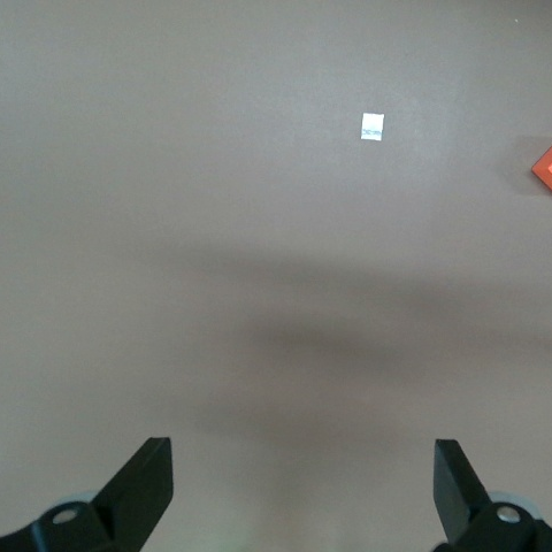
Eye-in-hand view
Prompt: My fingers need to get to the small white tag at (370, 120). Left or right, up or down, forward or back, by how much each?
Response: Right 0.055 m, up 0.219 m and forward 0.378 m

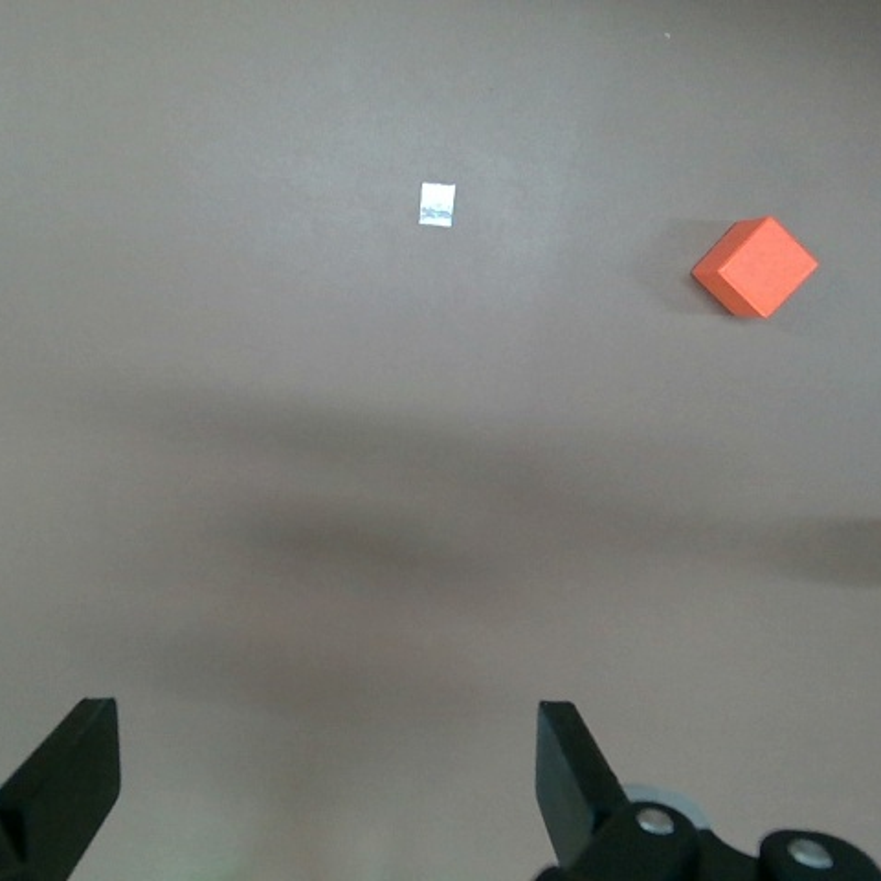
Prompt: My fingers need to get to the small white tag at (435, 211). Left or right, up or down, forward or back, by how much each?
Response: Right 0.055 m, up 0.204 m and forward 0.379 m

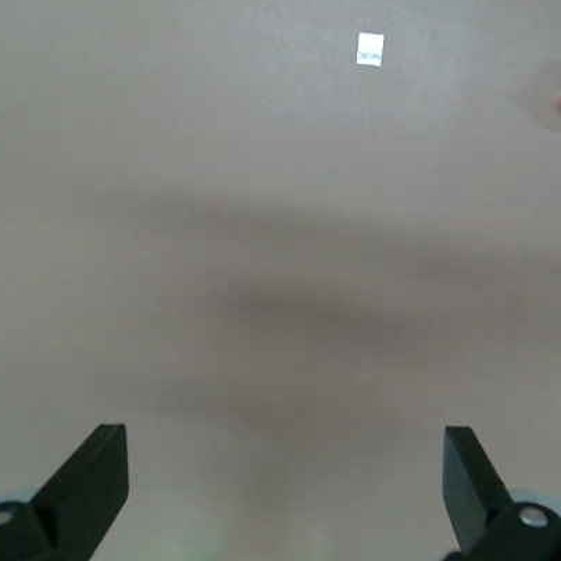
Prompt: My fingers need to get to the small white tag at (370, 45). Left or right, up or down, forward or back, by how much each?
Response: Right 0.058 m, up 0.215 m and forward 0.381 m

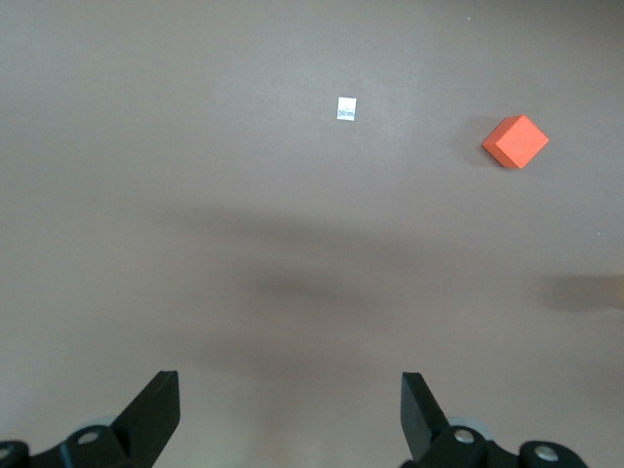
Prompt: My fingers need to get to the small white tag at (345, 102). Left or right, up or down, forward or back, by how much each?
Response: Right 0.052 m, up 0.217 m and forward 0.378 m

